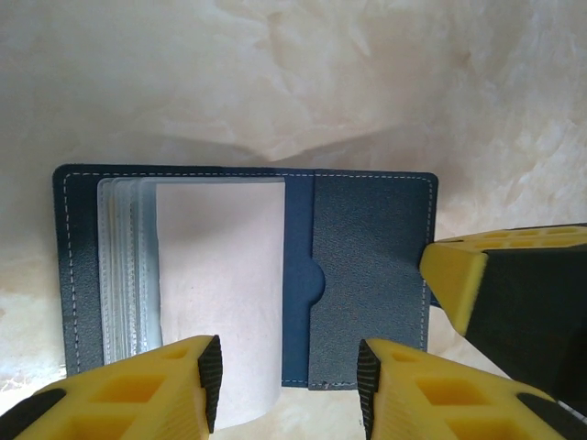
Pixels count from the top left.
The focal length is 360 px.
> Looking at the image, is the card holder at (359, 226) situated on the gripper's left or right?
Right.
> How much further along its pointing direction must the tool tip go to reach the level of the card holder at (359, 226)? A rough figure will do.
Roughly 8 centimeters.
